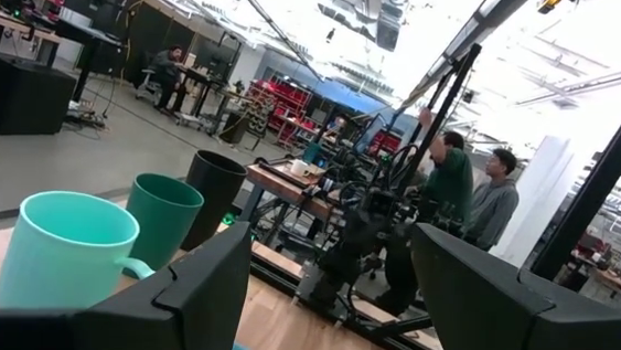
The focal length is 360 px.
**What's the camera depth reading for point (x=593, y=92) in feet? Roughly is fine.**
Close to 14ft.

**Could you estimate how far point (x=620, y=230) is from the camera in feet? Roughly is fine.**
The depth is 15ft.

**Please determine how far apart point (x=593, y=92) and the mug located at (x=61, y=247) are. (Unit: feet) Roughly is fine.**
It comes to 18ft.

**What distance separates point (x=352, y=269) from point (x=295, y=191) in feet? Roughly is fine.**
Straight line: 4ft.

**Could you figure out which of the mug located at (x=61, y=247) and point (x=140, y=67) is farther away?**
Point (x=140, y=67) is further.

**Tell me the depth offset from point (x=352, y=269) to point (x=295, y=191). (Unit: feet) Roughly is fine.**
Roughly 4ft farther from the camera.

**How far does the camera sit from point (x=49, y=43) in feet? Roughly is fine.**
It's about 11ft away.

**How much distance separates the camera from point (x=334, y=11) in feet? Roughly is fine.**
Approximately 18ft.

